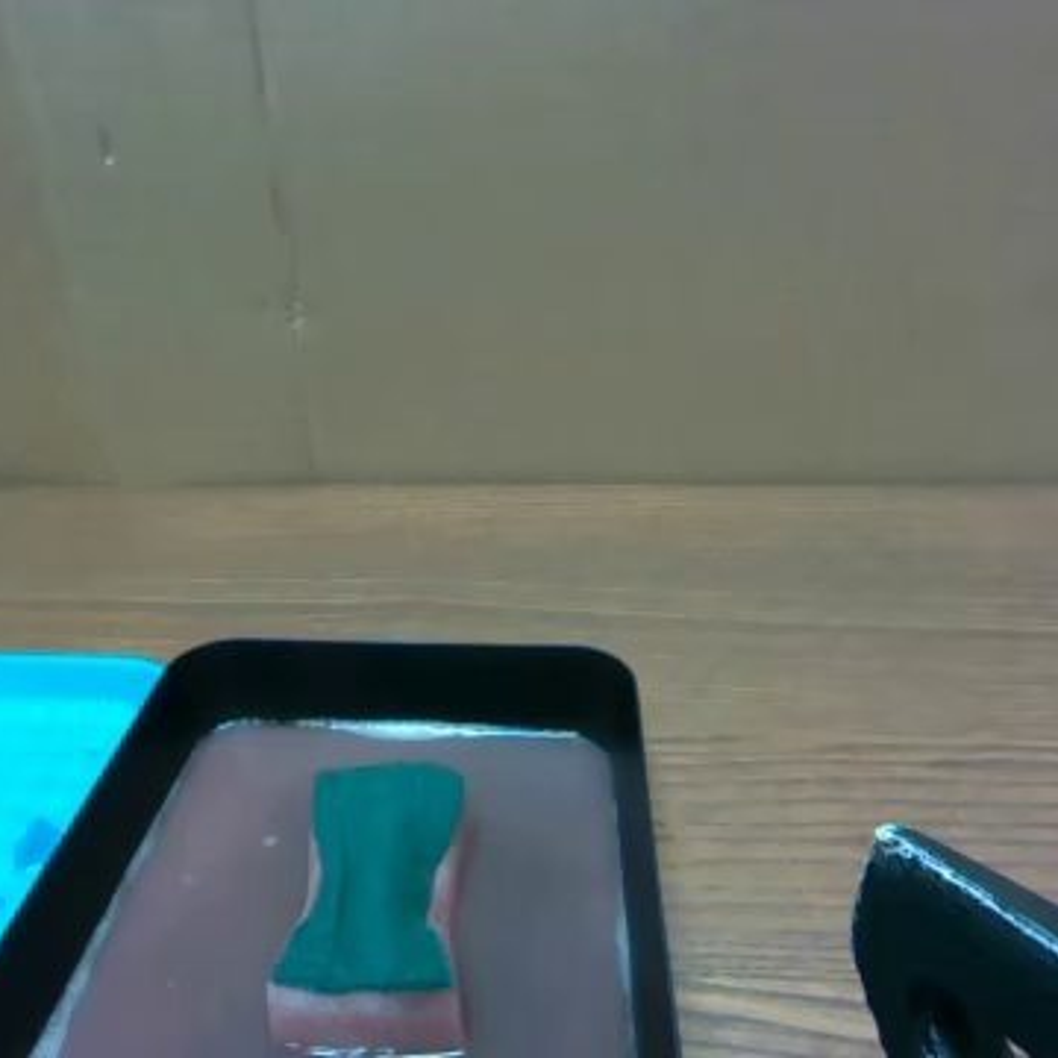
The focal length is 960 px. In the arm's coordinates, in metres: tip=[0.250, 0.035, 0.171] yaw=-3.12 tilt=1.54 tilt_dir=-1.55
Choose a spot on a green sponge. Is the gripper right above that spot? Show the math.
Green sponge: at (374, 871)
Spot straight below the gripper: below the picture
Offset right in the picture ≈ -0.019 m
Offset up in the picture ≈ 0.150 m
Picture right, in the arm's axes = (cos(yaw), sin(yaw)) = (cos(-3.12), sin(-3.12)) = (-1.000, -0.022)
Picture up, in the arm's axes = (-sin(yaw), cos(yaw)) = (0.022, -1.000)
Move = offset right × picture right + offset up × picture up = -0.019 × (-1.000, -0.022) + 0.150 × (0.022, -1.000) = (0.022, -0.150) m
Target = tip + move = (0.250, 0.035) + (0.022, -0.150) = (0.272, -0.115) m
Length of the move = √(0.022² + (-0.150)²) = 0.152 m
Lined up (within 0.02 m)? 0.152 ≥ 0.02, so no
